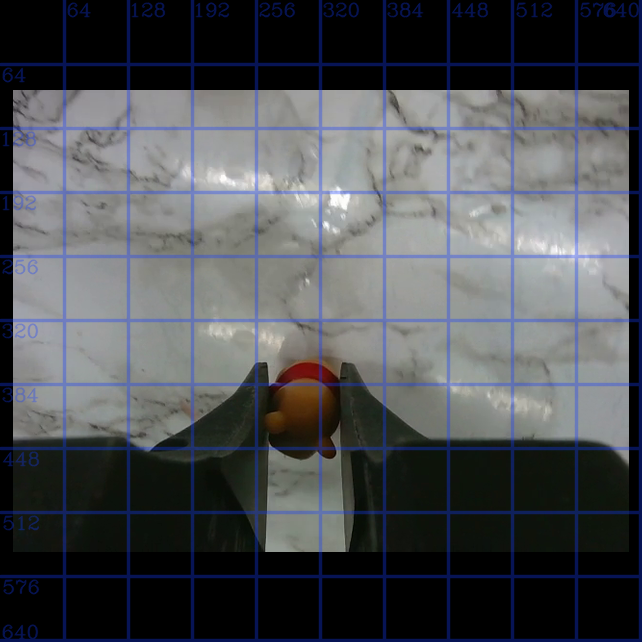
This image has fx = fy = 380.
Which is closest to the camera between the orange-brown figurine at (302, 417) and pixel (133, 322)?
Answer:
the orange-brown figurine at (302, 417)
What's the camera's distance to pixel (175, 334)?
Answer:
17.4 cm
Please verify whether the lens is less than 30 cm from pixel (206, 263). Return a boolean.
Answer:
true
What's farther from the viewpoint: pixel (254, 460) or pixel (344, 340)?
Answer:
pixel (344, 340)
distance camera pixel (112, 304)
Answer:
17.6 cm
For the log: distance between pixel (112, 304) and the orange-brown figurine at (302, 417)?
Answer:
11.5 cm
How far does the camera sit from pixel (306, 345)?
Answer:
16.7 cm
